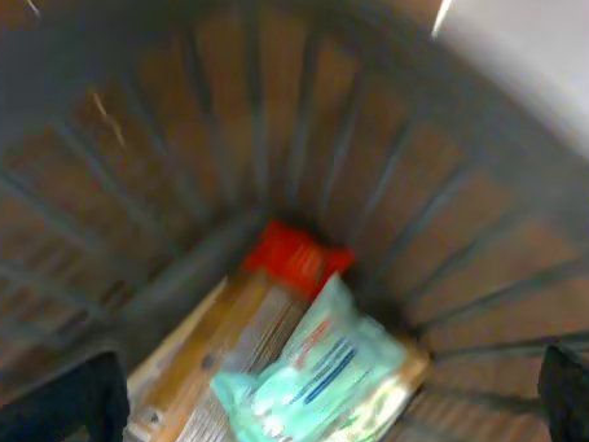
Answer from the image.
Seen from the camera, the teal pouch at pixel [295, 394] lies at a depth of 33.1 cm.
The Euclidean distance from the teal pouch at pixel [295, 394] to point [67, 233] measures 19.9 cm.
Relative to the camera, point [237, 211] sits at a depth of 38.8 cm.
